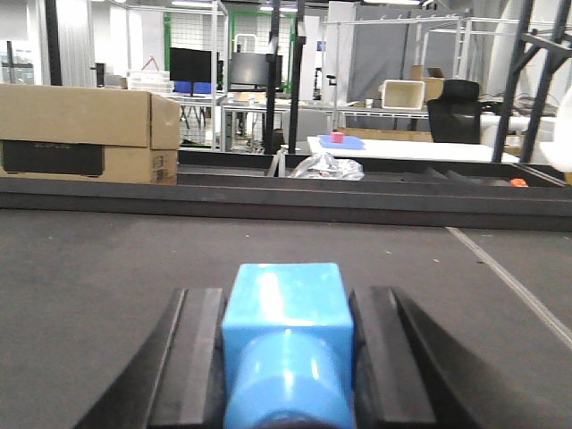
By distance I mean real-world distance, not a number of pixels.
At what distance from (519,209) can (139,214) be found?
907mm

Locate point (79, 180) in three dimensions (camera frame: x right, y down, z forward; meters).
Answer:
(-0.480, -0.044, 1.038)

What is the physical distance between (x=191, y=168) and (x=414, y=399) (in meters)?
1.815

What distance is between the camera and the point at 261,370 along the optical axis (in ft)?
0.281

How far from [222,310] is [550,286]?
86.4 cm

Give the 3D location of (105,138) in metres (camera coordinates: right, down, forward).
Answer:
(-0.420, -0.144, 1.037)

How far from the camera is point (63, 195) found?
1.050 m

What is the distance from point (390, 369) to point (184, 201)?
100.7 centimetres

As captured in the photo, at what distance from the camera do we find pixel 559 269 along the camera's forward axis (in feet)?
2.856

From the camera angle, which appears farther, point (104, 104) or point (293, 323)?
point (104, 104)

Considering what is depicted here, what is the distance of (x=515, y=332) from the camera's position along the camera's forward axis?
0.659m

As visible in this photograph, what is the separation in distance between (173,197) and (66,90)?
33.5cm

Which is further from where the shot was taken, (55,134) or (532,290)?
(55,134)

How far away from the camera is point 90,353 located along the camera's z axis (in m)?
0.555

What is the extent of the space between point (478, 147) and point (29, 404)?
2.537 m

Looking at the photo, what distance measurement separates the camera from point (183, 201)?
1055 mm

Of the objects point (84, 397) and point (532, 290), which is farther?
point (532, 290)

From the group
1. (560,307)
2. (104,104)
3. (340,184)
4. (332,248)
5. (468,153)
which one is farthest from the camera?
(468,153)

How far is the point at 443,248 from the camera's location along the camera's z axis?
0.940 m

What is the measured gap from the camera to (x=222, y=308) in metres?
0.102

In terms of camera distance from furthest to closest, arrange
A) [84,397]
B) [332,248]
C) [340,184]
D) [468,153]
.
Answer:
[468,153], [340,184], [332,248], [84,397]

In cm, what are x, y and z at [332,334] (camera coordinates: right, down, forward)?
(1.0, 2.9, 9.4)

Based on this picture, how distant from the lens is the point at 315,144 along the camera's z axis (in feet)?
7.771
